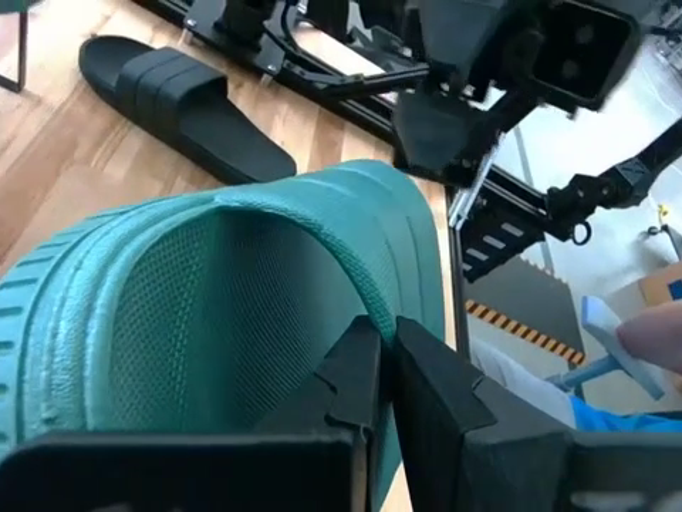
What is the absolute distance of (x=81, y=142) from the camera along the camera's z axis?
436 mm

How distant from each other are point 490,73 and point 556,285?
2437 mm

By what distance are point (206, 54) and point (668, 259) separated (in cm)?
396.7

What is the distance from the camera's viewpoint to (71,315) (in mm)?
86

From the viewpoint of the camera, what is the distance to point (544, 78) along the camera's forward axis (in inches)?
8.80

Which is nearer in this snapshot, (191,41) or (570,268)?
(191,41)

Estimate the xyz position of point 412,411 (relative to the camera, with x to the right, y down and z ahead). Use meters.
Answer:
(0.012, 0.027, 0.079)

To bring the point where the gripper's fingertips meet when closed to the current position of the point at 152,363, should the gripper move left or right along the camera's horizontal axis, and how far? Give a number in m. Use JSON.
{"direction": "left", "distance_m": 0.056}

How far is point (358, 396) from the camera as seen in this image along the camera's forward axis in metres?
0.067

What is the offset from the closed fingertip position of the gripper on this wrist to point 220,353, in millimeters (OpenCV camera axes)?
(-46, 7, 21)

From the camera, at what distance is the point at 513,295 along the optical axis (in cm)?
215.3

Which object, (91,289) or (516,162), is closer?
(91,289)

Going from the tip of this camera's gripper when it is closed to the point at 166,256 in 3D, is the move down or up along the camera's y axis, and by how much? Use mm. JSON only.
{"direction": "up", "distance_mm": 20}

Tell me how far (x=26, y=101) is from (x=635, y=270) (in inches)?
138.20

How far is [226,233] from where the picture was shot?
0.412 feet

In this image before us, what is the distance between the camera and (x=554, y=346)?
84.81 inches

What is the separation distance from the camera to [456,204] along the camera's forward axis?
0.699 m

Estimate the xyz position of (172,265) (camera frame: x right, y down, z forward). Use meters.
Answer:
(-0.040, 0.002, 0.110)

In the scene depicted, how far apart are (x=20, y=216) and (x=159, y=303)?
345 mm

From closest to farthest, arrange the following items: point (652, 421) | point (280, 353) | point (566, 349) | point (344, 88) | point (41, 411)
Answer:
point (41, 411) < point (280, 353) < point (344, 88) < point (652, 421) < point (566, 349)

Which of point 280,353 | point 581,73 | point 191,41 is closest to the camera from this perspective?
point 280,353

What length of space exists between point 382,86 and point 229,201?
1.903ft

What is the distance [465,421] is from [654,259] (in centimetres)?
399.9

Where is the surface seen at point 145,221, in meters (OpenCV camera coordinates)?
(-0.044, -0.008, 0.104)

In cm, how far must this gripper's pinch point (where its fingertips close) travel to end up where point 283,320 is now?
4.7

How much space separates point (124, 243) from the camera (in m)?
0.098

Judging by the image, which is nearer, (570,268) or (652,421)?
(652,421)
